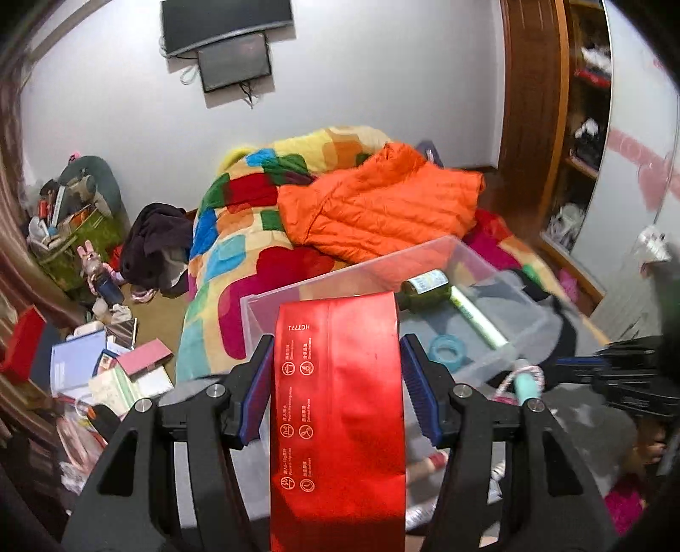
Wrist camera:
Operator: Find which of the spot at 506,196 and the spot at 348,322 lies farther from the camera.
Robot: spot at 506,196
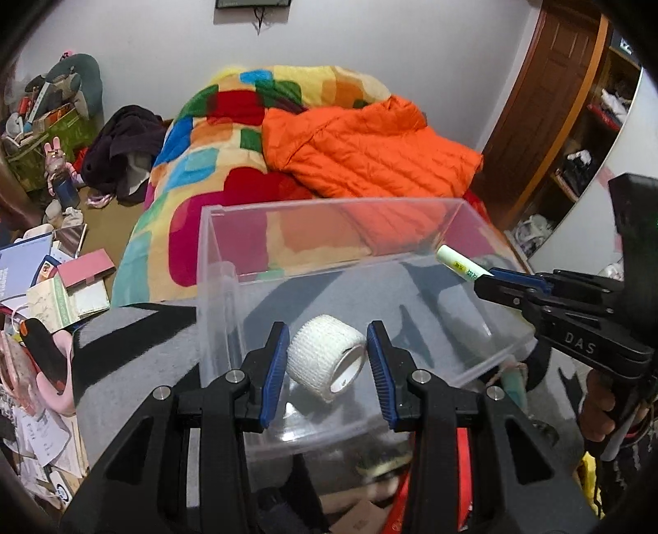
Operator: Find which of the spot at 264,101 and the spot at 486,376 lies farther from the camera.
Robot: spot at 264,101
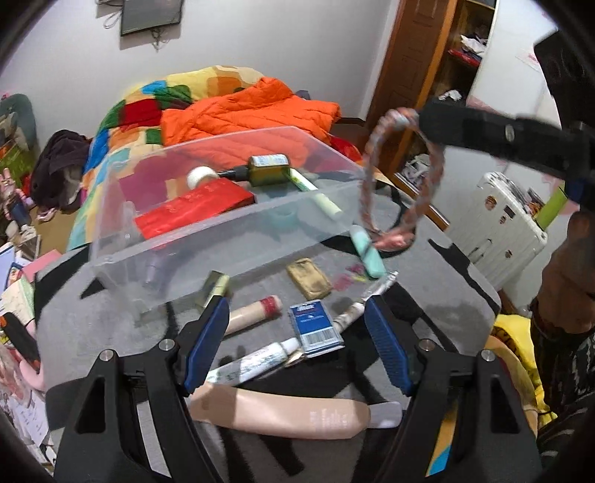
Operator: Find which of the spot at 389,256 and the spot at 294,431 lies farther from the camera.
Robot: spot at 389,256
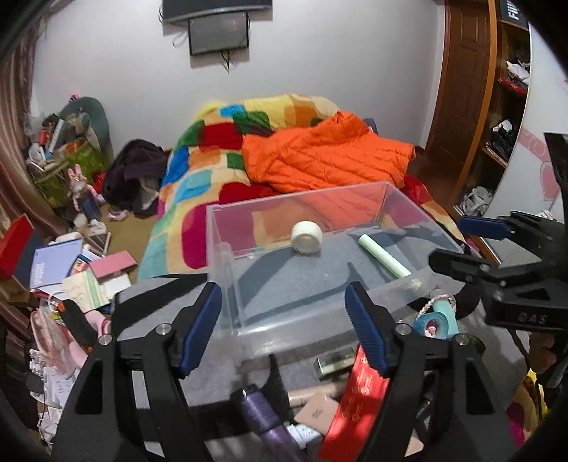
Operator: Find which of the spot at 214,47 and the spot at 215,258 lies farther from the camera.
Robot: spot at 214,47
